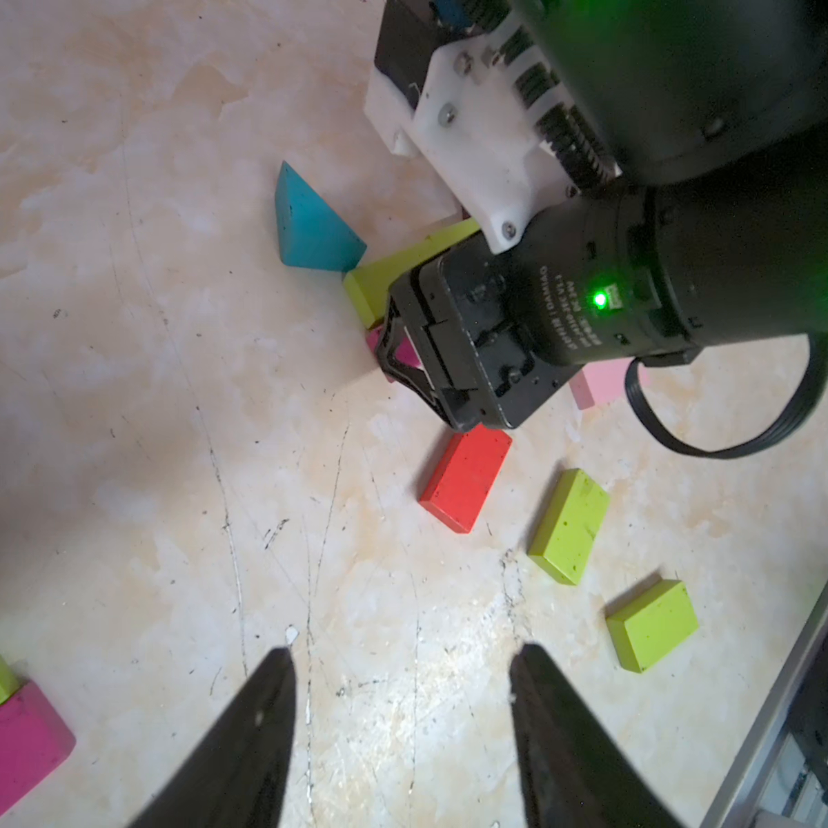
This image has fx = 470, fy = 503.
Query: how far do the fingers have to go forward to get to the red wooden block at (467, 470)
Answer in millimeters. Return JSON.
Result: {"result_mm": 155}
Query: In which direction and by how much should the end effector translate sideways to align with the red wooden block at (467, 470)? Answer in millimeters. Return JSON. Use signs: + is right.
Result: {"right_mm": 35}
